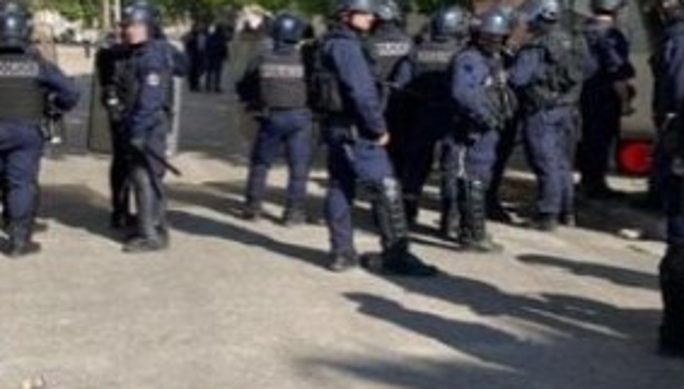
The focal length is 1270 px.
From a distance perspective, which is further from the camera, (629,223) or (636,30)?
(636,30)

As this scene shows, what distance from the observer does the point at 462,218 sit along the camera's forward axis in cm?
928

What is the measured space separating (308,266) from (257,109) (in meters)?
1.68

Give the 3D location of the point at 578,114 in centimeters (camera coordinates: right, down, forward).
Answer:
(204, -69, 1111)

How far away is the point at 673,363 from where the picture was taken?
6379 mm

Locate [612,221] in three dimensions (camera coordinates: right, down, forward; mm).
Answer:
(2234, 217, 10720)

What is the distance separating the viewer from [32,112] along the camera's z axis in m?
8.35

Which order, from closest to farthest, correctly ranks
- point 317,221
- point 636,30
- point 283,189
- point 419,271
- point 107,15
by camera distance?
point 419,271, point 317,221, point 283,189, point 636,30, point 107,15

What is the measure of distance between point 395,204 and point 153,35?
2.18 meters

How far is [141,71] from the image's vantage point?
8764 mm

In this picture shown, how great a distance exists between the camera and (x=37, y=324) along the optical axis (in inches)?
270

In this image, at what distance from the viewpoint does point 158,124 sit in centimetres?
871

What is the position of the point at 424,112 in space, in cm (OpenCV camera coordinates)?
(65, -66, 1022)

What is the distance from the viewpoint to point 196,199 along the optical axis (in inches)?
452

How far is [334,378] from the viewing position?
5.94 m

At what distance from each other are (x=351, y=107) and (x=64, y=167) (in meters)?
6.32

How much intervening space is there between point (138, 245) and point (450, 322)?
2.79 m

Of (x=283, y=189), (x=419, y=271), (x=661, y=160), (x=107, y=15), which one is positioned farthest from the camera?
(x=107, y=15)

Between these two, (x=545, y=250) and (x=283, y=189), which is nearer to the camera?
(x=545, y=250)

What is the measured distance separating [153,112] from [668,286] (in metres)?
3.86

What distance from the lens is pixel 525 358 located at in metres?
6.38

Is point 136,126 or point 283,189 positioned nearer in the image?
point 136,126

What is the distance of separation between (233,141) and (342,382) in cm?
1127
